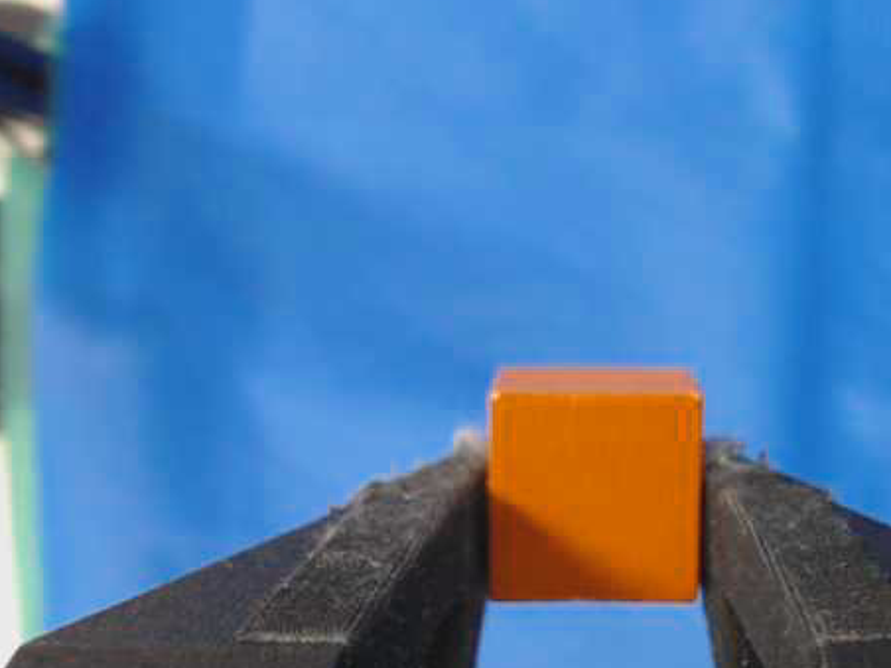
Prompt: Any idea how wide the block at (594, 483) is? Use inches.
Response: 1.0in

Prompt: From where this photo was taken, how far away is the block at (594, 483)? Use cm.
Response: 15.0cm

